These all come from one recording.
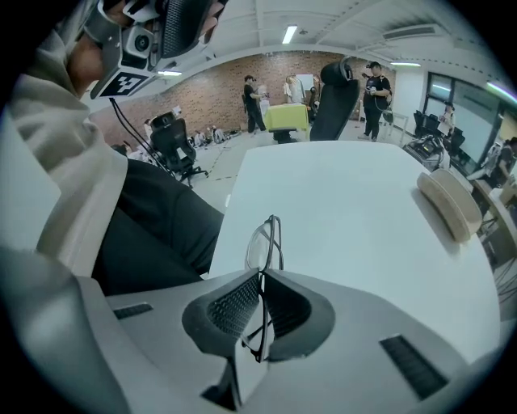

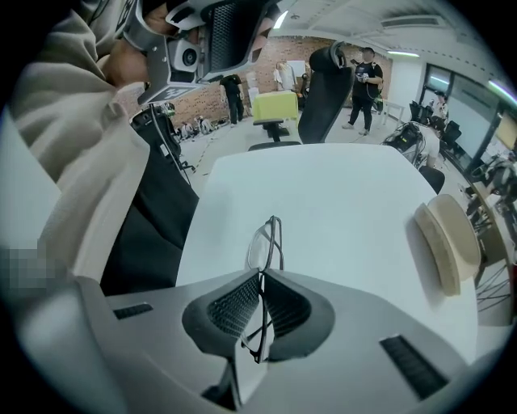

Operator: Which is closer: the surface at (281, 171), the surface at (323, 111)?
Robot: The surface at (281, 171)
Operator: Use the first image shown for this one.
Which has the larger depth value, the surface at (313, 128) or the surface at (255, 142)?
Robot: The surface at (255, 142)
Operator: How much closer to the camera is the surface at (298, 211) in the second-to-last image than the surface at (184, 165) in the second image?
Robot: 175.0 cm
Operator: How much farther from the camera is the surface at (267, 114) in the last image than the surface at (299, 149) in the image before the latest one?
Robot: 126.6 cm
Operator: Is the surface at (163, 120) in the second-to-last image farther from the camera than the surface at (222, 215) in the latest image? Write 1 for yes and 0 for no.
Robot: 1
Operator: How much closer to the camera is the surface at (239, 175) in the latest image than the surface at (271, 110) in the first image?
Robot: 132.0 cm
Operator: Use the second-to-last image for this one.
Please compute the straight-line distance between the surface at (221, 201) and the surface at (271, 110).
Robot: 159.7 cm
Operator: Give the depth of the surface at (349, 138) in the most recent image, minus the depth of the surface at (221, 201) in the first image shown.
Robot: 35.6 cm
